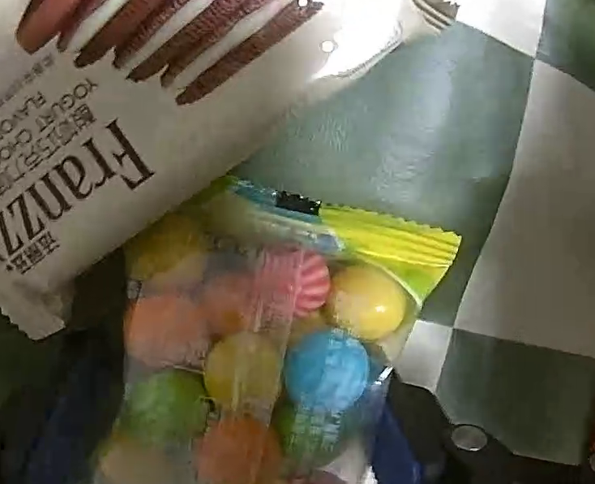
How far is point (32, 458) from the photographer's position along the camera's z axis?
0.062 meters

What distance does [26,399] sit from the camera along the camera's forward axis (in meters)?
0.072

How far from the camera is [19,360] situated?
105 millimetres

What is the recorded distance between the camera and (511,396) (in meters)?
0.139

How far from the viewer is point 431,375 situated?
5.19 inches

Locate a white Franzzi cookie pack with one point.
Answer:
[133, 48]

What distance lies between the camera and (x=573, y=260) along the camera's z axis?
13.9cm
